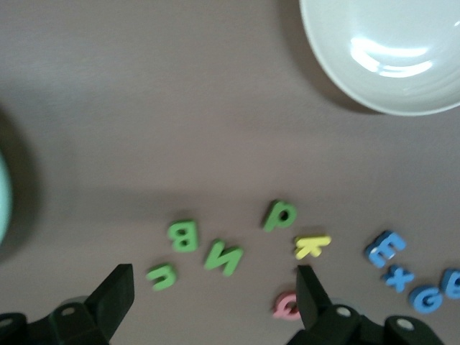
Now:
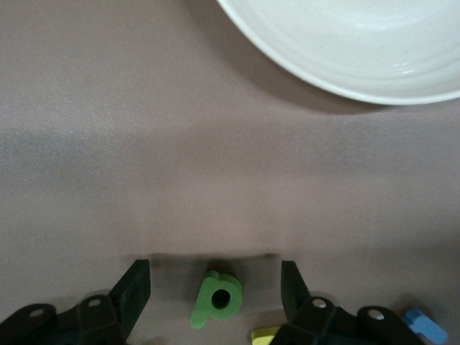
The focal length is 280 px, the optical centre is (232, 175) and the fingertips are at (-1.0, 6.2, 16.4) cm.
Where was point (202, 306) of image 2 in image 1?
[272, 219]
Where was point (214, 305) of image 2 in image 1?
[280, 219]
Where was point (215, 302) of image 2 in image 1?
[280, 218]
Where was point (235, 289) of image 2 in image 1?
[292, 210]
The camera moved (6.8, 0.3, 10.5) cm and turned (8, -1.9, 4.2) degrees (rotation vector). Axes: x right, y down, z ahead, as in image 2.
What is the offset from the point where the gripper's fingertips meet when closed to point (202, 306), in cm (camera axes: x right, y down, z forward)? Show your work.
Match in image 1: (272, 219)
Lens distortion: small
Corrected for the turn = (272, 219) rotated by (-8, 1.9, -4.2) degrees = (288, 257)
Shift in x = 288 - 202 = 86 px
Pixels from centre = 288 - 232 = 56 px
Depth = (focal length * move right - pixels from centre * move ahead) / shift = (280 * 6.8 - 56 * 10.5) / 86 = (1904 - 588) / 86 = 1316 / 86 = 15.3 cm
Right of the camera = (x - centre x) * depth / focal length = (202 - 232) * 15.3 / 280 = -1.6 cm
Down from the camera = (y - centre y) * depth / focal length = (306 - 175) * 15.3 / 280 = 7.2 cm
Offset = (right, down, depth) - fingertips = (-1.6, 7.2, 15.3) - (-1.0, 6.2, 16.4) = (-0.6, 1.0, -1.1) cm
Would the fingertips close on that exact spot? yes
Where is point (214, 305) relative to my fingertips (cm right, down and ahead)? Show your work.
Match in image 1: (280, 219)
Lens distortion: small
Corrected for the turn = (280, 219) rotated by (-8, 1.9, -4.2) degrees = (296, 256)
Shift in x = 296 - 214 = 82 px
Pixels from centre = 296 - 232 = 64 px
Depth = (focal length * move right - pixels from centre * move ahead) / shift = (280 * 6.8 - 64 * 10.5) / 82 = (1904 - 672) / 82 = 1232 / 82 = 15.0 cm
Right of the camera = (x - centre x) * depth / focal length = (214 - 232) * 15.0 / 280 = -1.0 cm
Down from the camera = (y - centre y) * depth / focal length = (305 - 175) * 15.0 / 280 = 7.0 cm
Offset = (right, down, depth) - fingertips = (-1.0, 7.0, 15.0) - (-1.0, 6.2, 16.4) = (0.0, 0.8, -1.4) cm
Would the fingertips close on that exact spot? yes
